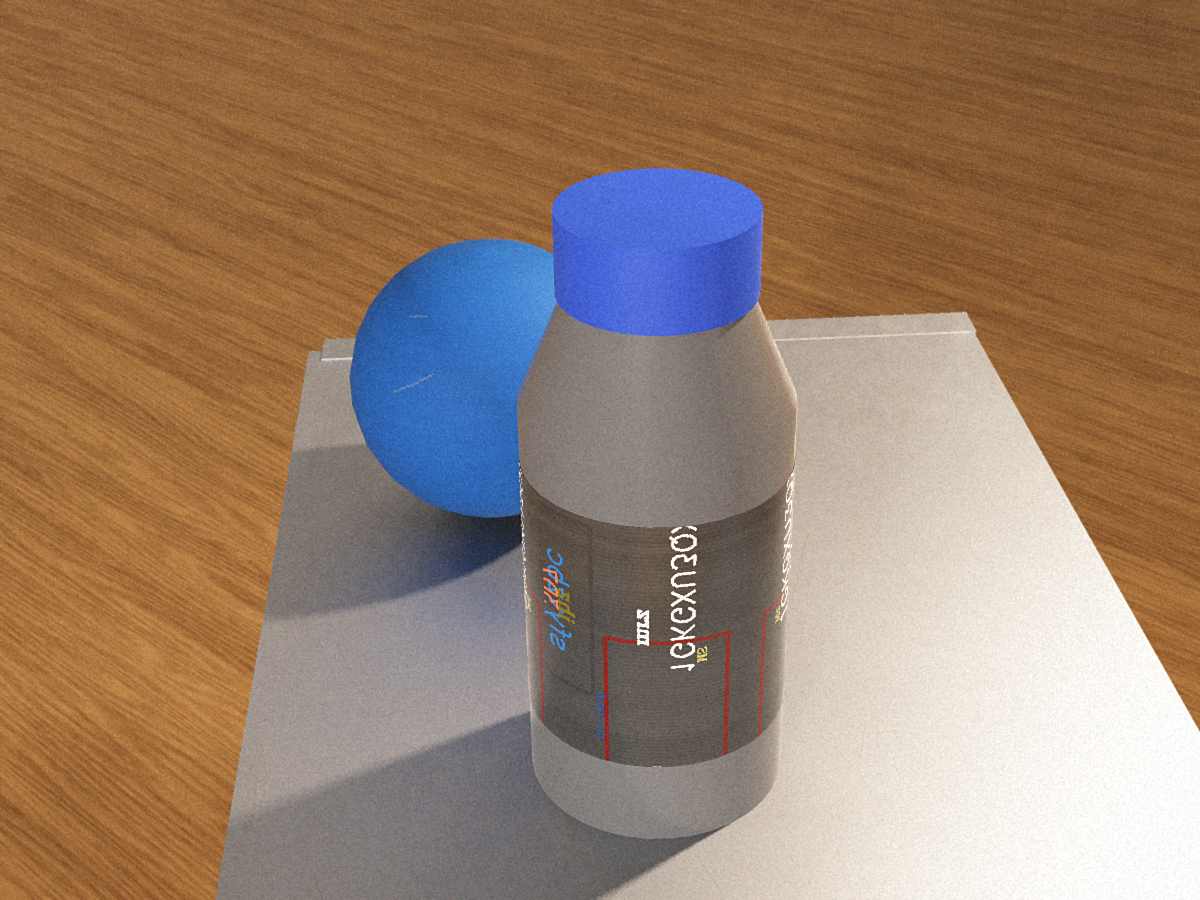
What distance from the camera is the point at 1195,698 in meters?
1.14

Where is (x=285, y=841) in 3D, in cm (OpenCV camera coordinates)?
(-5.1, 6.3, 28.2)

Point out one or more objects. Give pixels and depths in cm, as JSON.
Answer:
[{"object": "bottle", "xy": [656, 509], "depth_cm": 25.0}]

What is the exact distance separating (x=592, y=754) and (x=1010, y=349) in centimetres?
135.7

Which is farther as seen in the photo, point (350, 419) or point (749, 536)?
point (350, 419)

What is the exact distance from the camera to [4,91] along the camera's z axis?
2.24 meters

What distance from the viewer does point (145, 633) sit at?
4.003 feet

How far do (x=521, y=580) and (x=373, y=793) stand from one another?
6.6 cm

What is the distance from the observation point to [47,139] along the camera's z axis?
6.828ft

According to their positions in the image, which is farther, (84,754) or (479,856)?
(84,754)

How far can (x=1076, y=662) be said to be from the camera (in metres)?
0.32

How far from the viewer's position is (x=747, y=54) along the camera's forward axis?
2324 mm

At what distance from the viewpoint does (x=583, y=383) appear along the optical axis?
0.25 meters

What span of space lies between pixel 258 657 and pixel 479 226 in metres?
1.54

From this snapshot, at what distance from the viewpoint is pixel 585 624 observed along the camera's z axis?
264 millimetres

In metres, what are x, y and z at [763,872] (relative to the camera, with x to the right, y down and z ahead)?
(0.026, 0.066, 0.274)

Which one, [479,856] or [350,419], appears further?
[350,419]

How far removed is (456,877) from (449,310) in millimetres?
110
